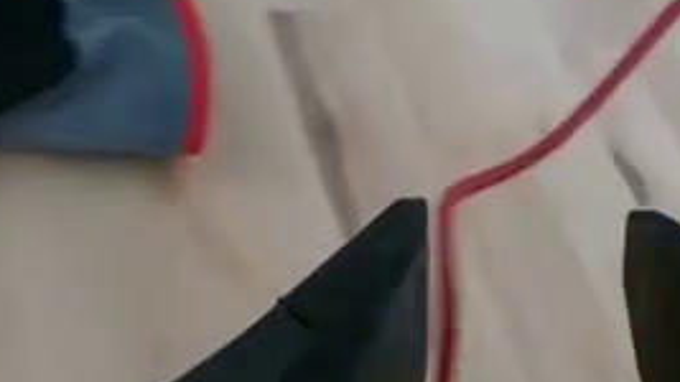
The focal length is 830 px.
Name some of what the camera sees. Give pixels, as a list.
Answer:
- red cord (648, 36)

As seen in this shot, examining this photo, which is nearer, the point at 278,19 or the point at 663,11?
the point at 278,19

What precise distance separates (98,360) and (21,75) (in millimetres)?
76

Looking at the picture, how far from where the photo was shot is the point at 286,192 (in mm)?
259

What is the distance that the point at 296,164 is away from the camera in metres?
0.266

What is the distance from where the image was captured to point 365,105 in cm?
28.9

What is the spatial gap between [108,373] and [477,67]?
0.180m

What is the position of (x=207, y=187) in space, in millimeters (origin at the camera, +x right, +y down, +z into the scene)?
(-38, -2, 249)

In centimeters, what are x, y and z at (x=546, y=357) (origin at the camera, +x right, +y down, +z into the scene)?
(6.6, 5.3, 26.3)

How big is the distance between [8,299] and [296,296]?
15.4cm

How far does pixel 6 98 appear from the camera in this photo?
22.3 centimetres

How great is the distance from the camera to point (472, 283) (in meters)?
0.267

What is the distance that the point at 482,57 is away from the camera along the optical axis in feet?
1.073

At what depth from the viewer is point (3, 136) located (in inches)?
8.91

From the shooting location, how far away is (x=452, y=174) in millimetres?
288

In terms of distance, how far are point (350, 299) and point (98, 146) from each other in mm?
170

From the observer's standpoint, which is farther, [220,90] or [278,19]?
[278,19]

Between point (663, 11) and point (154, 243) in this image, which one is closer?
point (154, 243)
